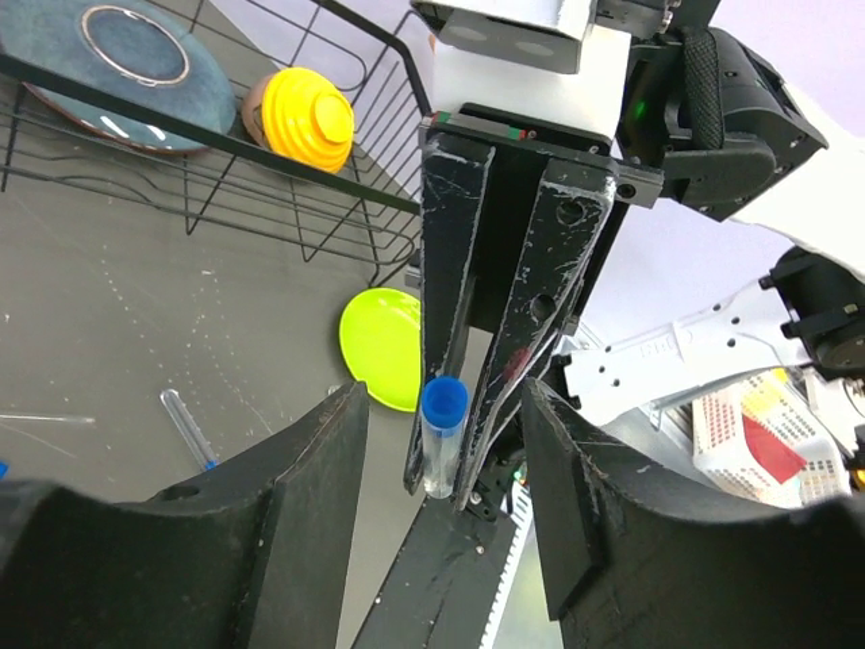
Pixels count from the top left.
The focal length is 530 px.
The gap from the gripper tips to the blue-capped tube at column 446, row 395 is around 0.4 inches.
